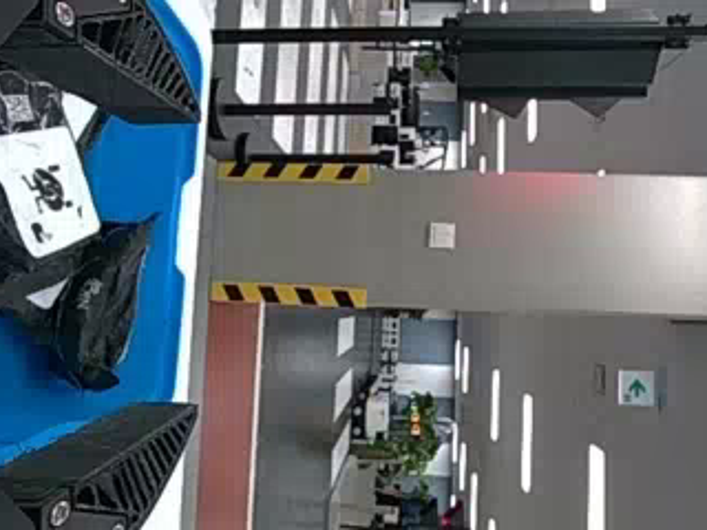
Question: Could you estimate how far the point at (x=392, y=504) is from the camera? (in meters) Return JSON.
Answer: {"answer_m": 7.61}

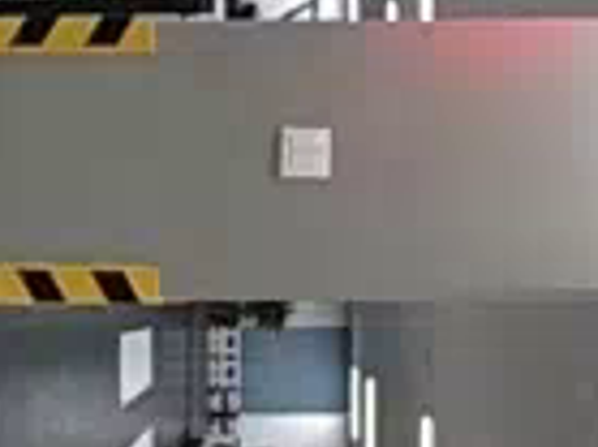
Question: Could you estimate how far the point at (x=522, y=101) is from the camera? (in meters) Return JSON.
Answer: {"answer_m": 2.33}

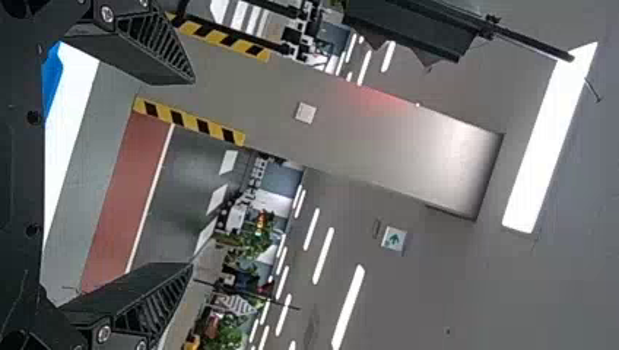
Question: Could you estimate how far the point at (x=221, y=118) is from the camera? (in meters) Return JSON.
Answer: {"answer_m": 2.19}

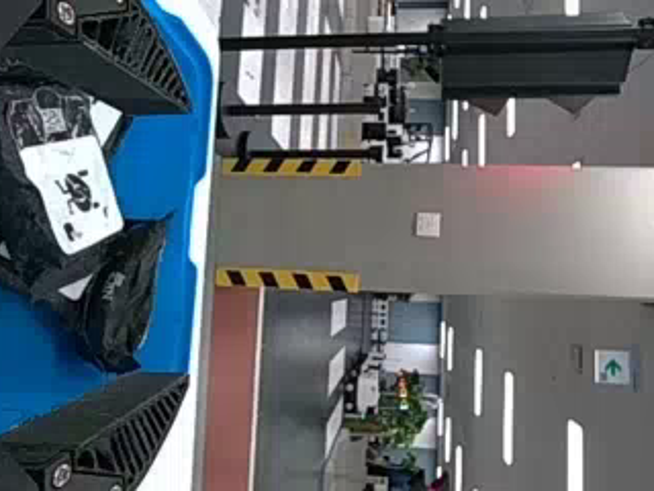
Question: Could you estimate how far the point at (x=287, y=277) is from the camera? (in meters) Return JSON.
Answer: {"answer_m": 2.36}

